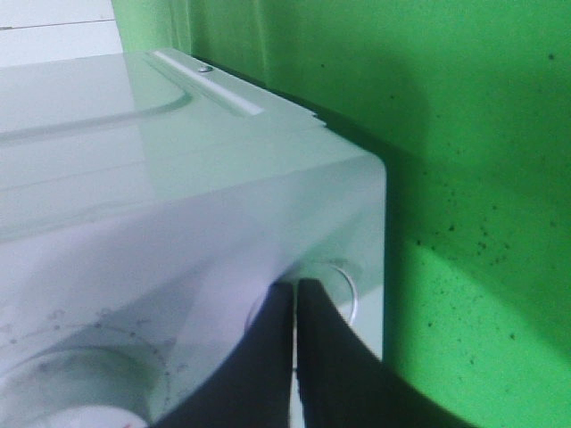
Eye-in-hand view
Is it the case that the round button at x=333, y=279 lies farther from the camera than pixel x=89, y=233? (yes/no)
Yes.
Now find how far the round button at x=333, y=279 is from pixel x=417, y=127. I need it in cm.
Around 4.8 cm.
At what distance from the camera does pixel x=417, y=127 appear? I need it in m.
Somewhere near 0.125 m.
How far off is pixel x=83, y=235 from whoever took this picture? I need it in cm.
It's roughly 9.1 cm from the lens.
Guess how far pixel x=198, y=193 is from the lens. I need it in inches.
The depth is 4.0 in.
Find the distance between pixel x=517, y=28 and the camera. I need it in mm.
Depth: 90 mm.
